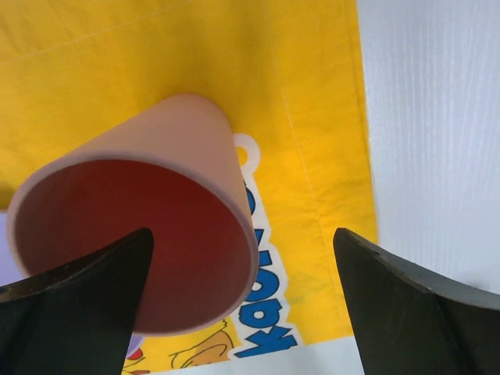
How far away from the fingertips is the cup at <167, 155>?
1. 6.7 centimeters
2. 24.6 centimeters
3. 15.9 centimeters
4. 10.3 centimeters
1
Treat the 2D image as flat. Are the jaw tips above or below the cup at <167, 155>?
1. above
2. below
2
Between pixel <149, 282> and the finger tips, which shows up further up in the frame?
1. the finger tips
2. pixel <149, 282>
1
